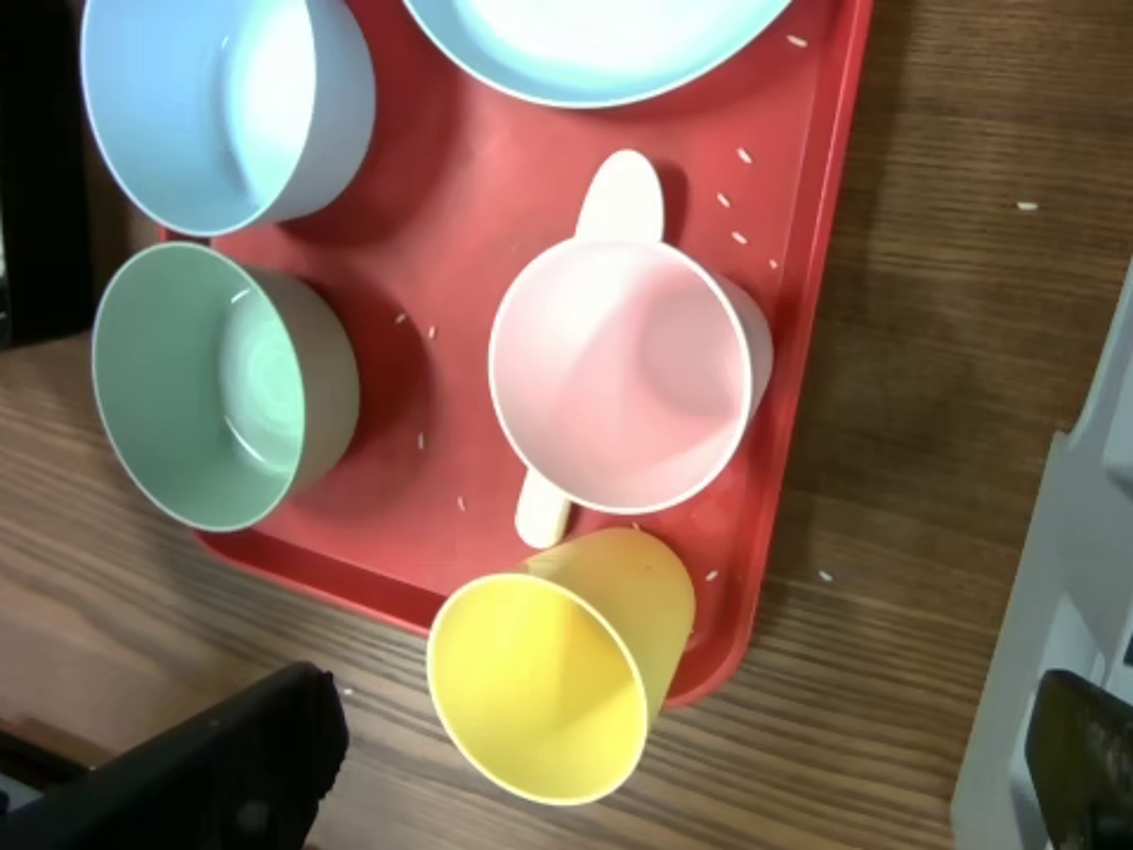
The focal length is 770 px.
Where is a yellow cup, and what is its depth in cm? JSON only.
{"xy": [555, 641], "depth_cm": 29.2}
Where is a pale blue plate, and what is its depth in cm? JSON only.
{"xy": [577, 55], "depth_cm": 27.6}
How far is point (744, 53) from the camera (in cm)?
26.0
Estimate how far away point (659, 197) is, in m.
0.27
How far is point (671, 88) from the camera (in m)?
0.26
